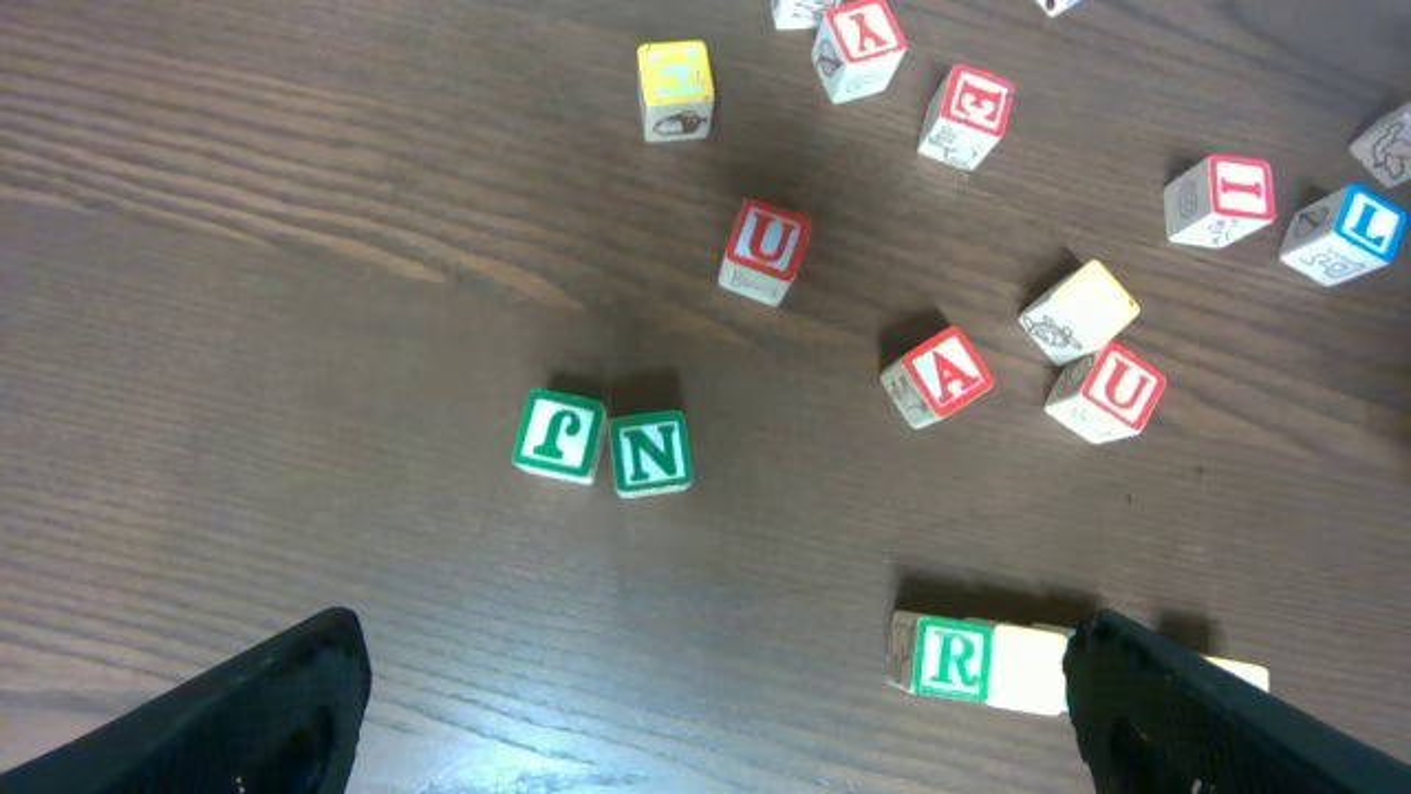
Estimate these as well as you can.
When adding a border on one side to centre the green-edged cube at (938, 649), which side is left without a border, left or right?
Left.
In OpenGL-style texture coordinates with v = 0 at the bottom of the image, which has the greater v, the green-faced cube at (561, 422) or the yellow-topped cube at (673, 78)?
The yellow-topped cube.
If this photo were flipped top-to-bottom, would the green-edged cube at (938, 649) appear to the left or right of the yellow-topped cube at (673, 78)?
Right.
